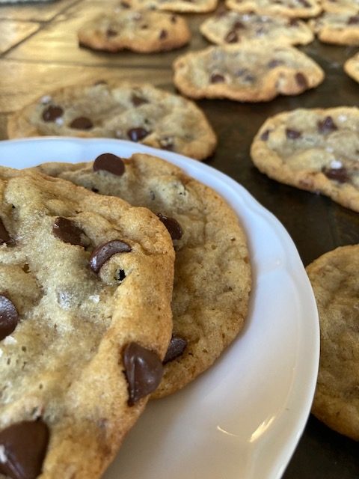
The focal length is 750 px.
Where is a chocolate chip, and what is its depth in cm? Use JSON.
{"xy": [141, 371], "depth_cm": 16.1}
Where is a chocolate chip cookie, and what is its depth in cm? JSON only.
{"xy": [194, 254], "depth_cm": 21.0}
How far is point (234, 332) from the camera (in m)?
0.192
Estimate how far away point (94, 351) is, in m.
0.168
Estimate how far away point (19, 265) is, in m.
0.184
